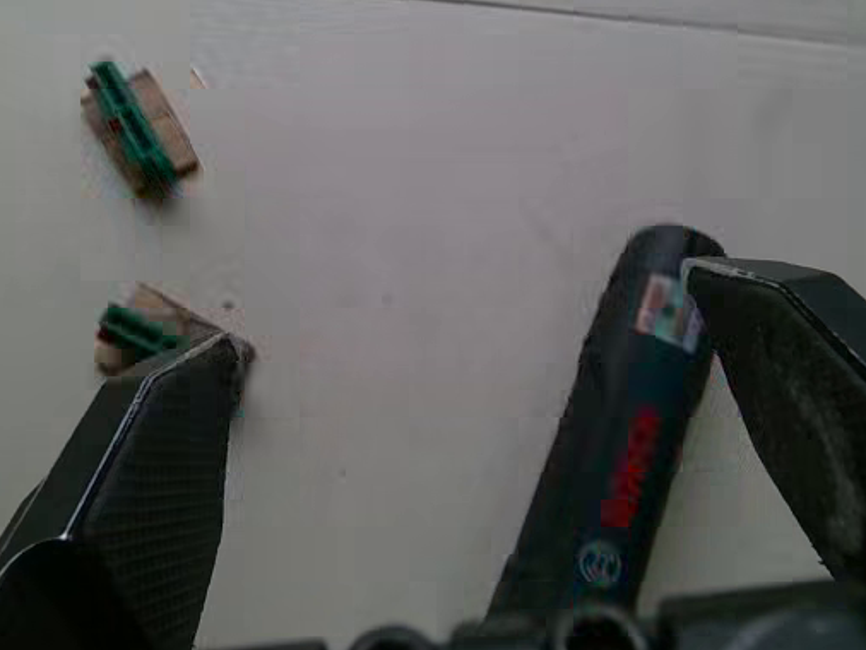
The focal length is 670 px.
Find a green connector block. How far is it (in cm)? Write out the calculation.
Location: (122, 113)
Edges: (94, 64), (167, 194)
Apparent span = sqrt((167 - 94)^2 + (194 - 64)^2) = 149 px
Real span ≈ 4.9 cm
Distance = focal length * real span / apparent span = 670 * 4.9 / 149 = 22.0 cm
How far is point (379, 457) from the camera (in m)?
0.210
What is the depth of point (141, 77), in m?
0.237
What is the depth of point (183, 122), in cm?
23.7
